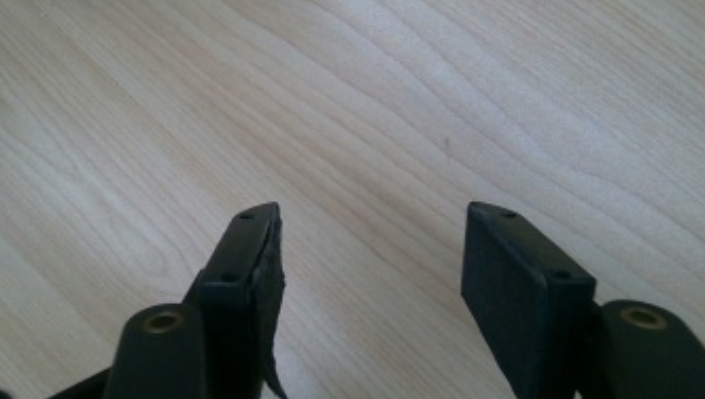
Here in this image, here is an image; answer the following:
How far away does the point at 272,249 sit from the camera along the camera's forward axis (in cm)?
9.2

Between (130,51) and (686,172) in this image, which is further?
(130,51)

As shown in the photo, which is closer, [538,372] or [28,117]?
[538,372]

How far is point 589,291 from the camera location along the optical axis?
70 millimetres

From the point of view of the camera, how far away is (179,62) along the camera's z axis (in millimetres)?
181

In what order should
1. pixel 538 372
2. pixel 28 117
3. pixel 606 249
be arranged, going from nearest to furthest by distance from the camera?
pixel 538 372, pixel 606 249, pixel 28 117

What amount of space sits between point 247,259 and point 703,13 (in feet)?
0.608

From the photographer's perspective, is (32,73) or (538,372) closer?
(538,372)

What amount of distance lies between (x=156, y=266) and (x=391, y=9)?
0.435ft

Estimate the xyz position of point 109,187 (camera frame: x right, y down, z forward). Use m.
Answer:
(-0.095, -0.005, 0.177)

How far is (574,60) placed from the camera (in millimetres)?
170

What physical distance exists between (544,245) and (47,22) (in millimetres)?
209

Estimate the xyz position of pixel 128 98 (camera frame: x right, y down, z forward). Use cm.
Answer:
(-8.9, -4.0, 18.0)

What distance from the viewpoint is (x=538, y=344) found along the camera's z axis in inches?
2.90

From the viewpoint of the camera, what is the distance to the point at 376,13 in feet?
0.582

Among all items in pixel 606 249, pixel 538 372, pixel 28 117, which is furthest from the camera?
pixel 28 117

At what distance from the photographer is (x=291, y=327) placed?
165 mm

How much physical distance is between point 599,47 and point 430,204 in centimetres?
8.4

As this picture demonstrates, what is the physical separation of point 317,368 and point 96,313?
0.087 m

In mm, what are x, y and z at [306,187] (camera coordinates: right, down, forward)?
(-17, -4, 171)

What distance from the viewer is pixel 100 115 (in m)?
0.180

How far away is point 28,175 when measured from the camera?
180 mm

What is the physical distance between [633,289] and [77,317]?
0.664 feet
